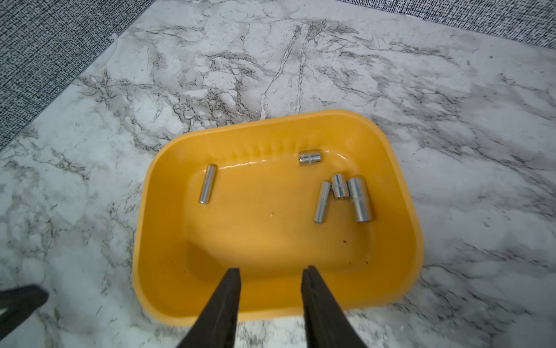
If you tore the picture into two strips with a vertical tear separating the long socket @ (x=207, y=188) from the short socket @ (x=310, y=158), which strip would the long socket @ (x=207, y=188) be on, the right or left strip? -> Left
In the horizontal range covered by the short socket @ (x=310, y=158) and the long socket @ (x=207, y=188), is the long socket @ (x=207, y=188) at the left or right end? -> Left
